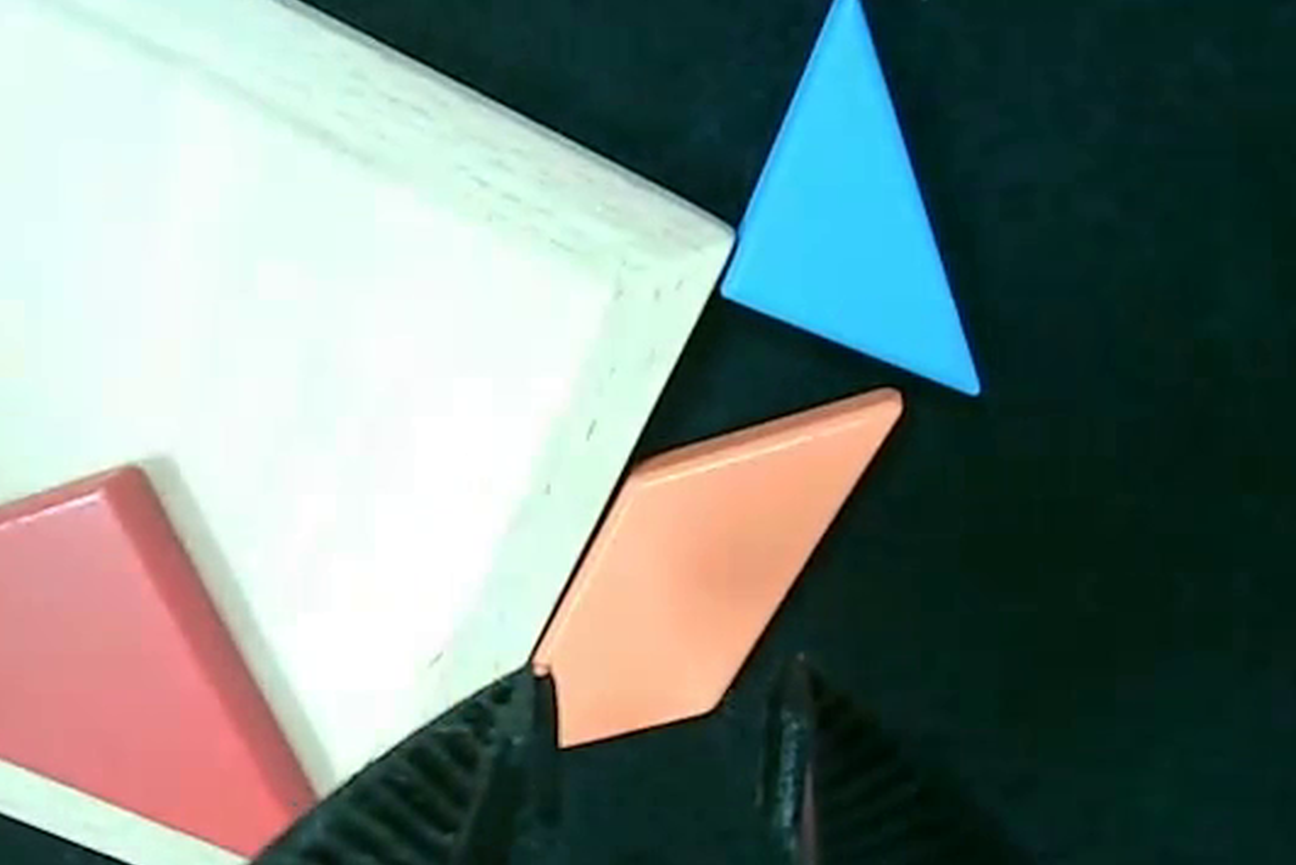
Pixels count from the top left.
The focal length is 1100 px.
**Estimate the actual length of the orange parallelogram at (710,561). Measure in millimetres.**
Around 55 mm.

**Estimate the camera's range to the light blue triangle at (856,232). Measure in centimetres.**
Around 13 cm.

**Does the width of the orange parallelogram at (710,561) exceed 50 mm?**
No.

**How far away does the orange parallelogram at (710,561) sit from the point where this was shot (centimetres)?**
Around 15 cm.

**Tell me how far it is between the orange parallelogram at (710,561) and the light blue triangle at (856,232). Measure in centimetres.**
Around 5 cm.

